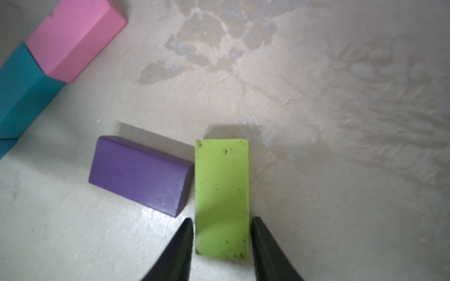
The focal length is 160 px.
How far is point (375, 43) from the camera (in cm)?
9.0
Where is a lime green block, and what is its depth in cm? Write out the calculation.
Position in the image: (222, 205)
Edge pixels: (195, 199), (249, 199)
Span in the image = 249 - 195 = 54 px
Actual span ~ 3.0 cm
Distance from the camera = focal length * actual span / span in the image = 160 * 3.0 / 54 = 8.9 cm
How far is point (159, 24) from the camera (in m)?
0.107
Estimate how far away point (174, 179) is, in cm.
9.1
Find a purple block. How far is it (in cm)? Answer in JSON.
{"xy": [135, 171], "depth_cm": 9.5}
